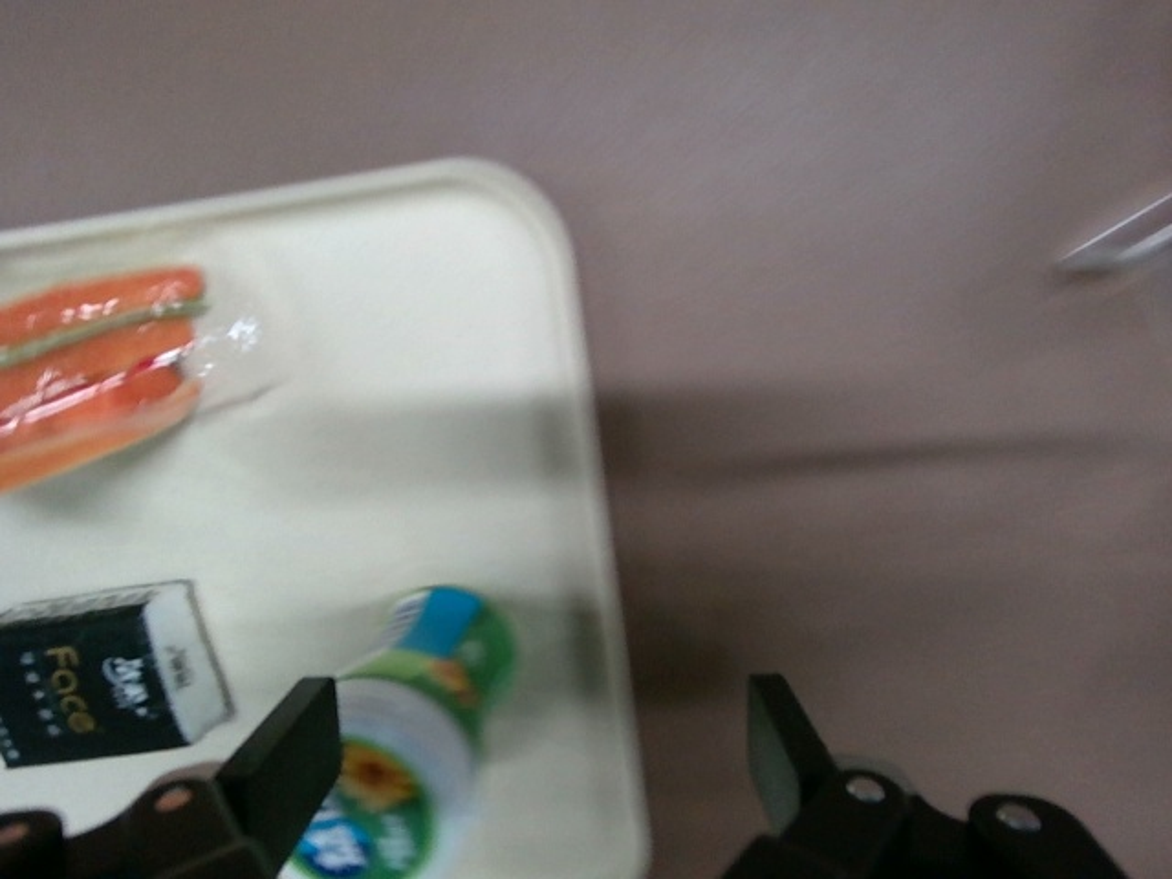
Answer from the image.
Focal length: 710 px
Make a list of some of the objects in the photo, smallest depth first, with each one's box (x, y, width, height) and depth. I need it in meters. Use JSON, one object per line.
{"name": "shiny metal object", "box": [1058, 192, 114, 83], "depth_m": 0.203}
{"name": "orange carrot pack", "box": [0, 266, 209, 225], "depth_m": 0.208}
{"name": "white tray", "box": [0, 161, 646, 718], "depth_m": 0.235}
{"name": "black soap box", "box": [0, 581, 231, 186], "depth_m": 0.235}

